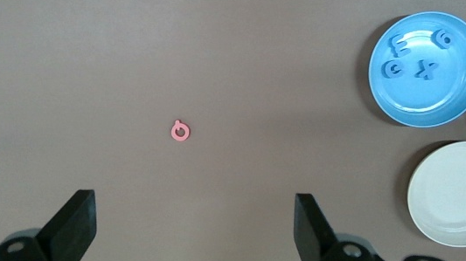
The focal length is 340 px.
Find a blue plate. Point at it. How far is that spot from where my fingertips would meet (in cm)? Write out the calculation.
Where the fingertips would meet: pixel (195, 209), depth ≈ 16.4 cm
Blue plate: pixel (428, 70), depth ≈ 58.9 cm
Ahead = object depth - fingertip depth = 58.9 - 16.4 = 42.5 cm
Right of the fingertips ≈ 38.2 cm
Down from the fingertips ≈ -8.2 cm
Total distance = sqrt(ahead^2 + right^2 + down^2) = sqrt(42.5^2 + 38.2^2 + (-8.2)^2) = 57.7 cm
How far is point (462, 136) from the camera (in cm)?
60.9
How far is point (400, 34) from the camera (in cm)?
58.2
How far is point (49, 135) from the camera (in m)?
0.630
